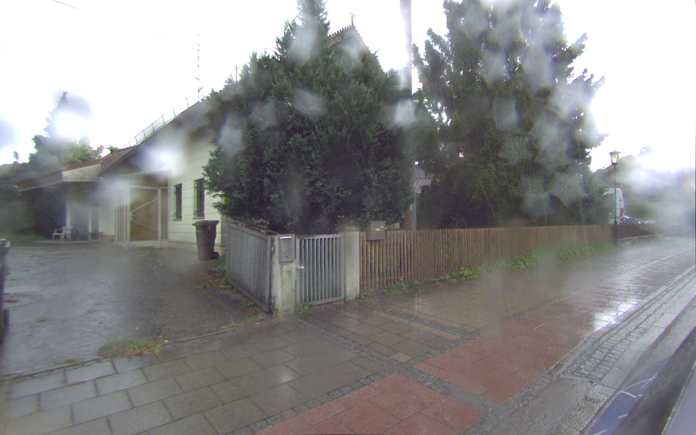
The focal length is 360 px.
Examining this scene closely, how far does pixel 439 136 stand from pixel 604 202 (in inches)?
351

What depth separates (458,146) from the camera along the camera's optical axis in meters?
12.6

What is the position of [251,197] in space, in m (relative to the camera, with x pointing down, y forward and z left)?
(-0.28, 6.64, 1.69)

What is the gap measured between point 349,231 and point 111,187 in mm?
11283

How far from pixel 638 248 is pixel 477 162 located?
977 centimetres

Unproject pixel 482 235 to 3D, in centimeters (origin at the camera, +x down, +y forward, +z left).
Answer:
(50, 862, -333)

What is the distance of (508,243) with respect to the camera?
31.1 feet

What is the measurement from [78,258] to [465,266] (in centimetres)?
1022

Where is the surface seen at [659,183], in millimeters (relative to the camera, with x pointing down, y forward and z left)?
(-2526, 32170, -28299)

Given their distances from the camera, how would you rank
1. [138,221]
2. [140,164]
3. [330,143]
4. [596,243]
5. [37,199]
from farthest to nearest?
[37,199]
[140,164]
[596,243]
[138,221]
[330,143]

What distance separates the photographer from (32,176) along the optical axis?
63.5 ft

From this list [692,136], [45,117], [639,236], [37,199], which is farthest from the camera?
[692,136]

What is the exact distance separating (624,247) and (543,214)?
3983 millimetres

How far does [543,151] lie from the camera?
1148 centimetres

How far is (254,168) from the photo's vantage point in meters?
6.02

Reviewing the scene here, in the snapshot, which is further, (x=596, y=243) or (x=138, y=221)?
(x=596, y=243)

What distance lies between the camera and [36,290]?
5.94 metres

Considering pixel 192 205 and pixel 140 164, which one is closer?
pixel 192 205

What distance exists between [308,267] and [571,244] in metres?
10.4

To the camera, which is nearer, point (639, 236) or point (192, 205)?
point (192, 205)

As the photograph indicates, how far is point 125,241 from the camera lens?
11940 millimetres

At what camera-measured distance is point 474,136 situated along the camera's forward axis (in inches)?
504

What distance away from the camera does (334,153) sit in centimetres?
564
